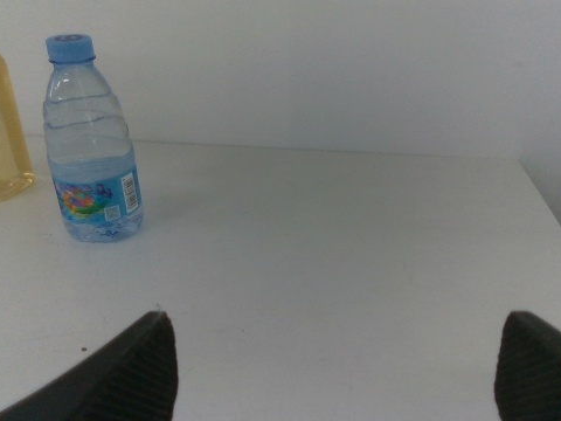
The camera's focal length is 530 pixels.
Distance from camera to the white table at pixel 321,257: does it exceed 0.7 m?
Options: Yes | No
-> No
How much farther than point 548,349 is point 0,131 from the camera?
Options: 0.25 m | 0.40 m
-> 0.40 m
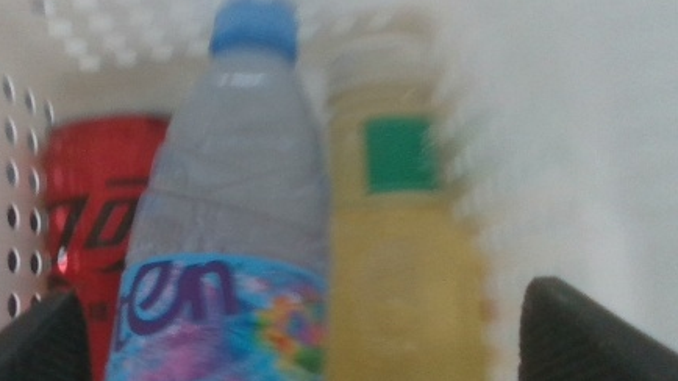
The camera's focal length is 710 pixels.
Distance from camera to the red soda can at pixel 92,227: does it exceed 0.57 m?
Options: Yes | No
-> No
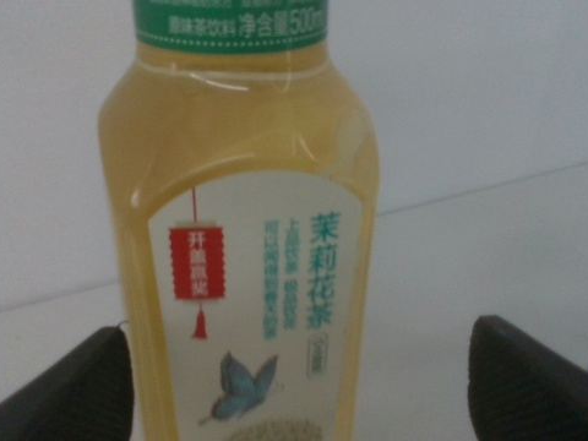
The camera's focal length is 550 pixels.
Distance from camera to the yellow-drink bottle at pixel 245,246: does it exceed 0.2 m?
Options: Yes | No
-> No
